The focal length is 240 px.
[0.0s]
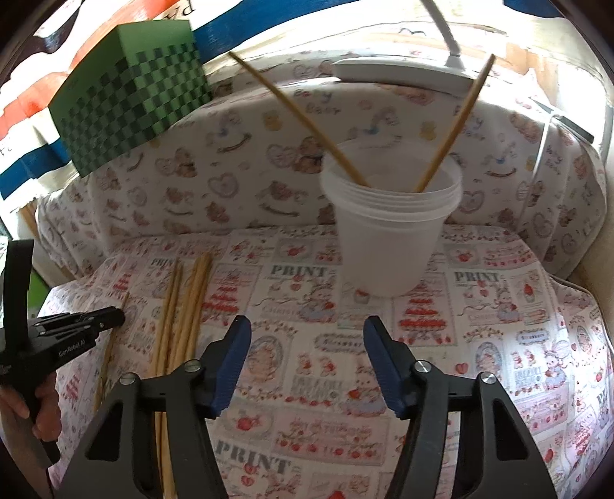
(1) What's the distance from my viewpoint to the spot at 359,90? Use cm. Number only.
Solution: 14.8
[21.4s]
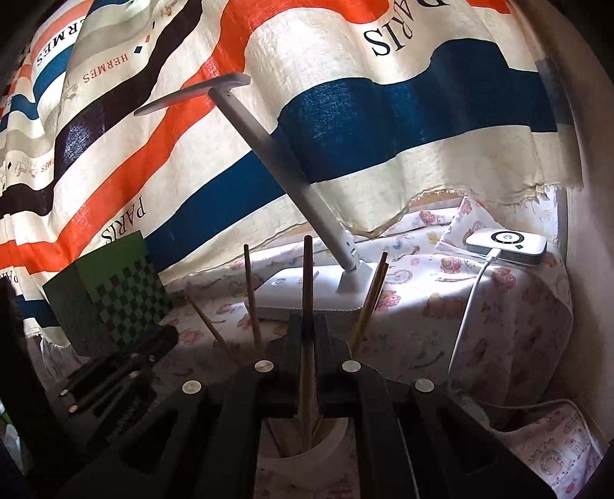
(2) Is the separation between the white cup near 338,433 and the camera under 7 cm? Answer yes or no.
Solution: no
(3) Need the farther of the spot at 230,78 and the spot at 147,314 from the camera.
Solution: spot at 147,314
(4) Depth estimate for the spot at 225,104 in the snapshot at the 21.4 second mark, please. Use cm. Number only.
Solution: 17.6
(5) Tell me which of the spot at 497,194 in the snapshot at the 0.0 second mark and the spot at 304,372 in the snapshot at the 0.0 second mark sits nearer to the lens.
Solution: spot at 304,372 in the snapshot at the 0.0 second mark
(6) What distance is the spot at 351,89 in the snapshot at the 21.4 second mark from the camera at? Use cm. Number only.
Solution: 12.6
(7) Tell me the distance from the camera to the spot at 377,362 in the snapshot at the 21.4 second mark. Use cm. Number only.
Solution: 19.8
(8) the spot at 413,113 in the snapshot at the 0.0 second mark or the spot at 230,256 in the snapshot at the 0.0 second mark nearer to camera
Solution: spot at 413,113 in the snapshot at the 0.0 second mark
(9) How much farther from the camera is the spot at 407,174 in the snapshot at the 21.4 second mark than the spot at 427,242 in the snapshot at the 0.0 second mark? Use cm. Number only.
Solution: 3.6
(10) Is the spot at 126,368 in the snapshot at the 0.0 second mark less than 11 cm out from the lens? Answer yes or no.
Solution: no
